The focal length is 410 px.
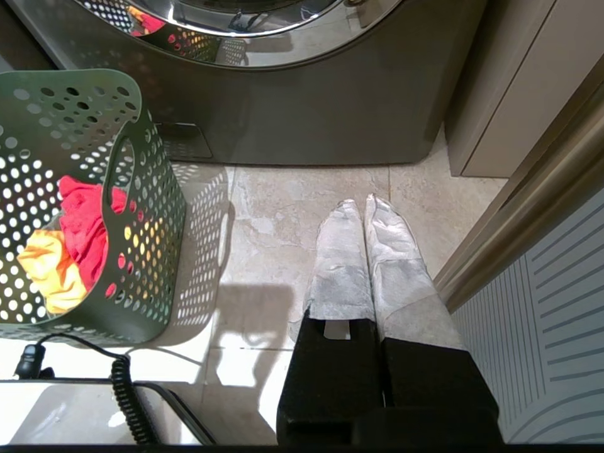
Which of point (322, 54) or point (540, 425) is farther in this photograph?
point (322, 54)

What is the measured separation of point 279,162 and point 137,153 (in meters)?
0.344

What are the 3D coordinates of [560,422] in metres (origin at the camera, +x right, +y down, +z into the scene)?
(0.187, 0.141, 0.275)

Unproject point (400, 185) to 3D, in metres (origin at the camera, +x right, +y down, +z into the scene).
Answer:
(0.204, -0.085, 0.820)

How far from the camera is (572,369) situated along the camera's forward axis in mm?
262

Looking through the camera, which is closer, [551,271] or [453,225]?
[551,271]

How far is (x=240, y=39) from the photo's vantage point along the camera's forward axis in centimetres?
56.5

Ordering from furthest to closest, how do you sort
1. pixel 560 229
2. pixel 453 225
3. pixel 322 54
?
pixel 453 225 → pixel 322 54 → pixel 560 229

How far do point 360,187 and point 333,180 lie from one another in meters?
0.057

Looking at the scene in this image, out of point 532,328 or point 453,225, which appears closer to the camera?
point 532,328

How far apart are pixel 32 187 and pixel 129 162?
0.849ft

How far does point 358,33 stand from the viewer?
555 millimetres

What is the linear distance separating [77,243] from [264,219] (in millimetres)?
323

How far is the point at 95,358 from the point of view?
0.744m

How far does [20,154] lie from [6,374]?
39.3cm

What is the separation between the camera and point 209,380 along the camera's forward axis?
0.701 m

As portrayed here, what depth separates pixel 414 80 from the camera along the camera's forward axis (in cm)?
64.2

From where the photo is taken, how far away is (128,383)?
476 millimetres

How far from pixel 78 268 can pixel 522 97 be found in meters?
0.763

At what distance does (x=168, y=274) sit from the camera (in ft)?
2.367

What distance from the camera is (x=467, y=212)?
783mm

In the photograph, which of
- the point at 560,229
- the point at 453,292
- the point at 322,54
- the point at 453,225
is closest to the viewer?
the point at 560,229

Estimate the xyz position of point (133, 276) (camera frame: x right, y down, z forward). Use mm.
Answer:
(-235, 70, 583)
